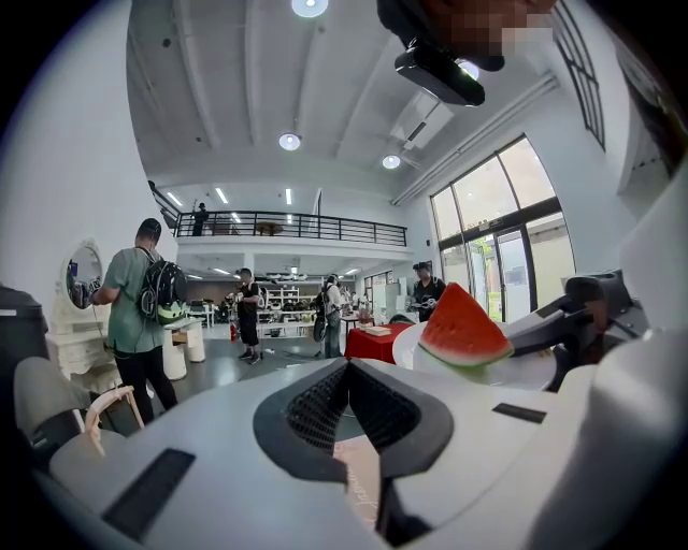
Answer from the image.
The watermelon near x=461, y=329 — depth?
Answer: 112 mm.
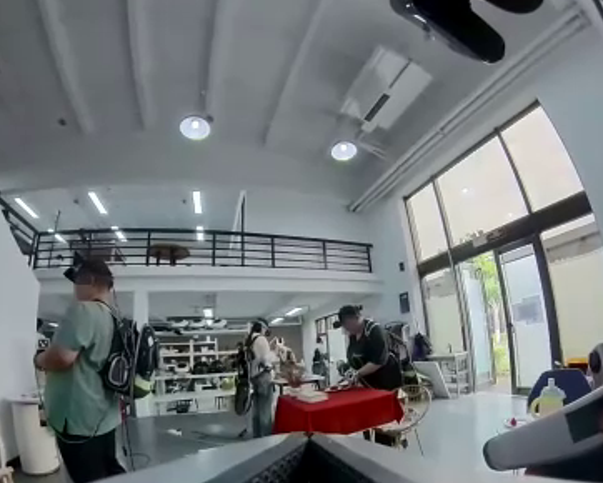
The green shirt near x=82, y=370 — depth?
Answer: 865 mm.
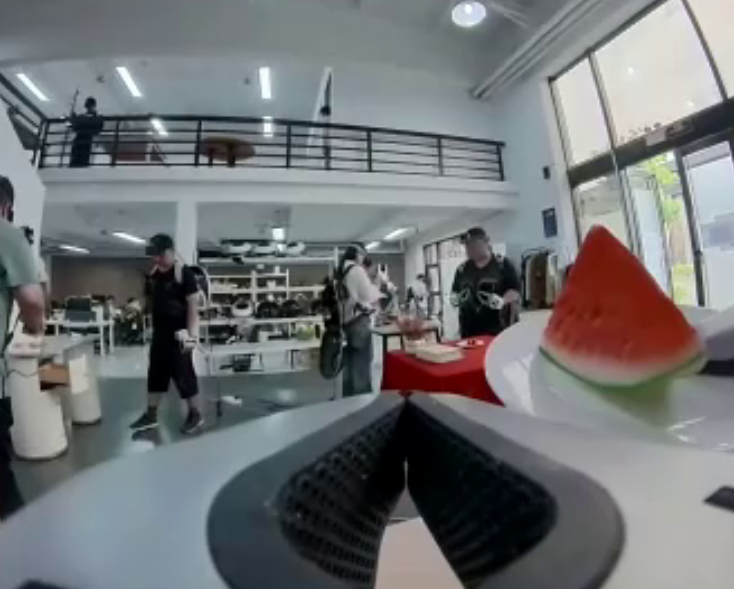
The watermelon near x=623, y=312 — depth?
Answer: 117 mm.
